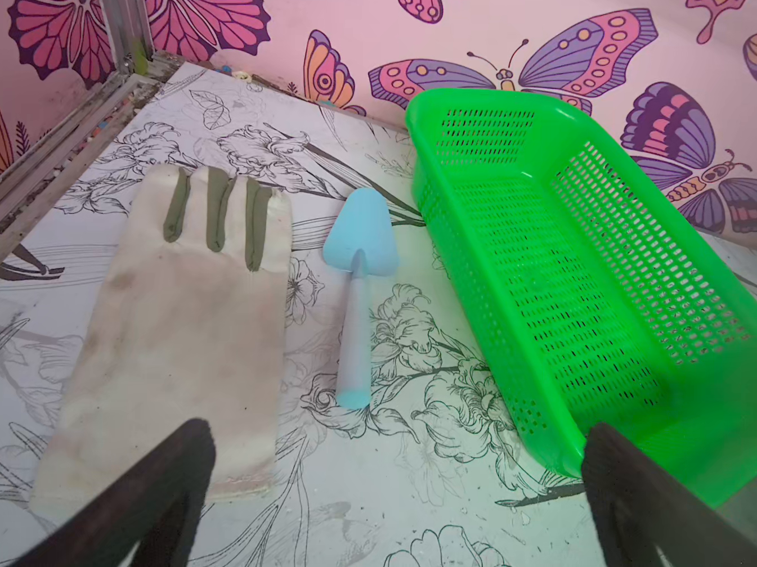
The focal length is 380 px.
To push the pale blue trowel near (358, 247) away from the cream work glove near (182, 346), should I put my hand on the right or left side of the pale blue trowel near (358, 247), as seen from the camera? left
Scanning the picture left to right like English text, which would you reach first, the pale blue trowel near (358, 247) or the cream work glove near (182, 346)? the cream work glove
